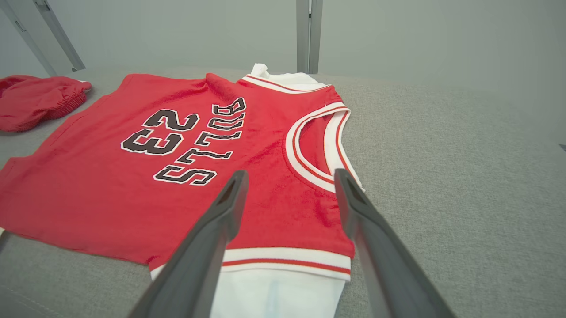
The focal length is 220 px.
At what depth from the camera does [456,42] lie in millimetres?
583

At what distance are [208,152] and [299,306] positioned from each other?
7.31 inches

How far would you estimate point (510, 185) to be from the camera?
0.222 m

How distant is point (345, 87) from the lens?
1.250 feet

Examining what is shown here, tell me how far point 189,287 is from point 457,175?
0.277 meters

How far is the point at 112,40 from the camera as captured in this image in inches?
30.71

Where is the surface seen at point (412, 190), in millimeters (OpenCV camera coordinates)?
(132, 33, 220)

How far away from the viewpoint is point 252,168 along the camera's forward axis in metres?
0.241

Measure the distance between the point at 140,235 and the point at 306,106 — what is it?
0.823 ft

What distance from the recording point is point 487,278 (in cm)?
16.4

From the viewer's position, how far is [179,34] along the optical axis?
2.351 feet

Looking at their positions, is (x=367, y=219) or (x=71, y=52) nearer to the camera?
(x=367, y=219)

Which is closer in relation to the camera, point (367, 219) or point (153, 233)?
point (367, 219)

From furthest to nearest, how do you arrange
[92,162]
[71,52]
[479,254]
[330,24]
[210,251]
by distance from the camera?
[71,52], [330,24], [92,162], [479,254], [210,251]

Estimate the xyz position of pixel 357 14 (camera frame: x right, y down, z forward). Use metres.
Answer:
(0.205, -0.396, 0.597)

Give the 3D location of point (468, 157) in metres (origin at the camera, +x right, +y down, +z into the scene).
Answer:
(0.219, -0.001, 0.252)

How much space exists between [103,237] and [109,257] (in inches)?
0.76

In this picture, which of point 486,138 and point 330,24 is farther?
point 330,24

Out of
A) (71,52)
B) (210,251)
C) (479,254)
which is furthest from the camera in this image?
(71,52)

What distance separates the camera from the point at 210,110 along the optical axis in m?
0.329

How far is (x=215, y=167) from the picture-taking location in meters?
0.245

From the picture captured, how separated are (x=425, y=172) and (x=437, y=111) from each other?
144 millimetres

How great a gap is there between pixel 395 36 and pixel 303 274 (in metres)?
0.687
